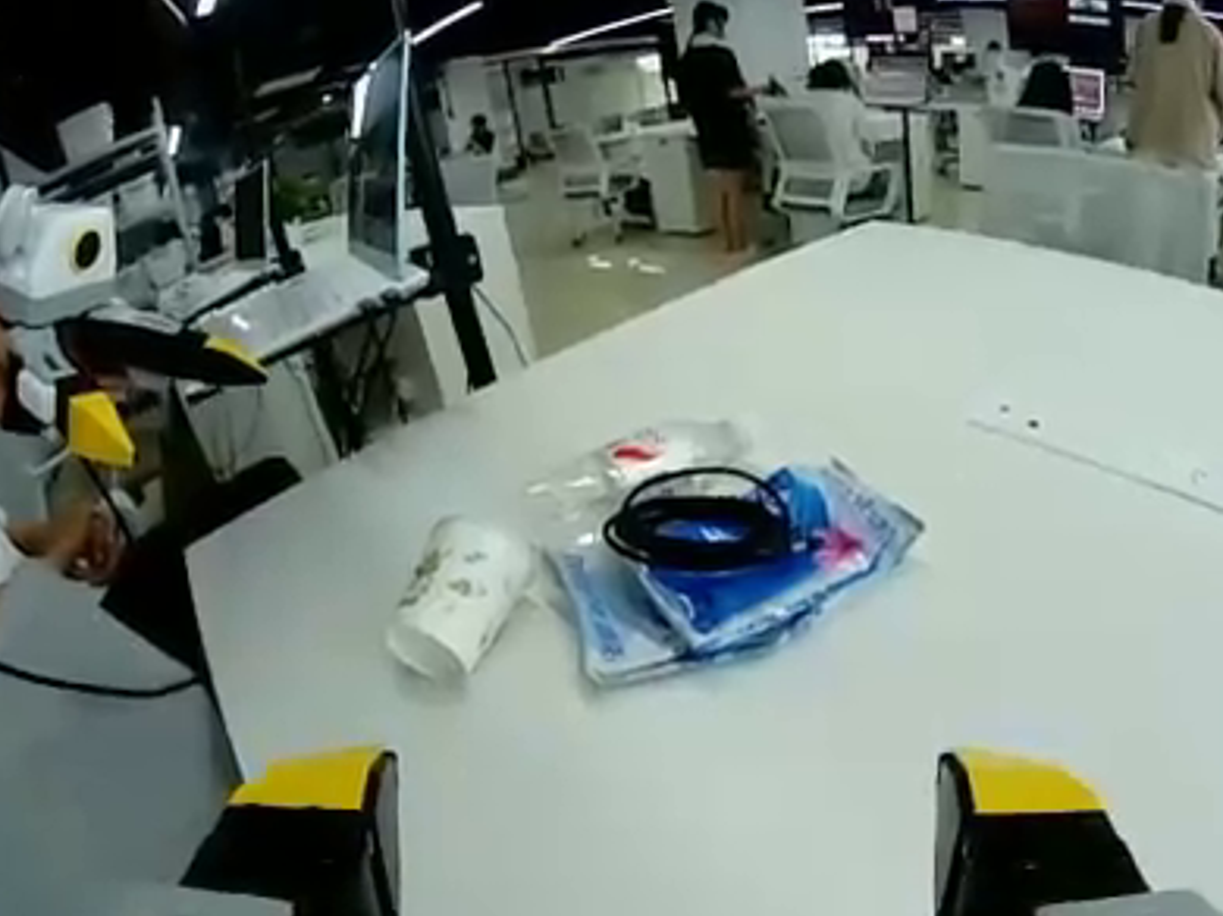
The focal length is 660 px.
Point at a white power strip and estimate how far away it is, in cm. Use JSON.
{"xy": [1114, 459], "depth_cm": 42.7}
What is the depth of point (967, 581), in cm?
36.2
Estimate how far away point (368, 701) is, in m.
0.35
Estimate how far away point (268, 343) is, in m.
0.55
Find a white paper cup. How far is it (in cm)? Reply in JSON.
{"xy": [475, 569], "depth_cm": 36.1}
